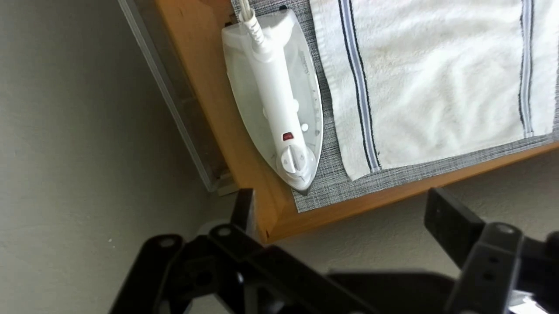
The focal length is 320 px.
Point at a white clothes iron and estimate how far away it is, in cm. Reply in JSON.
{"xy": [268, 60], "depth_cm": 31.3}
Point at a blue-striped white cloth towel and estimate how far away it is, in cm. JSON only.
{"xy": [439, 64], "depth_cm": 43.6}
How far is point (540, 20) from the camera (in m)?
0.42
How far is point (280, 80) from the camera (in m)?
0.32
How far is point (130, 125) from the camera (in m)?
0.73
